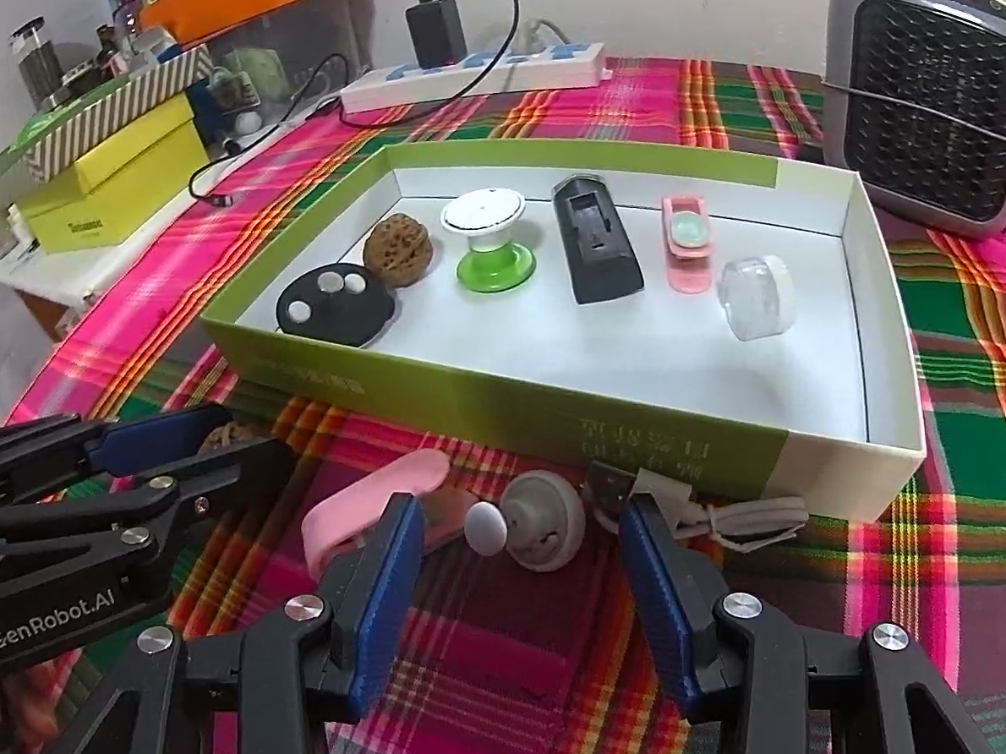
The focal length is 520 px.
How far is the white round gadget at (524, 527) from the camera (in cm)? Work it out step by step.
Physical size ≈ 2.3 cm
Edges: (515, 559), (541, 470)
Size in the image = sqrt((541 - 515)^2 + (559 - 470)^2) = 93 px
Depth = focal length * physical size / size in the image = 520 * 2.3 / 93 = 12.9 cm
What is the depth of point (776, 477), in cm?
11.7
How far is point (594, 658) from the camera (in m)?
0.113
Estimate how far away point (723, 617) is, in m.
0.074
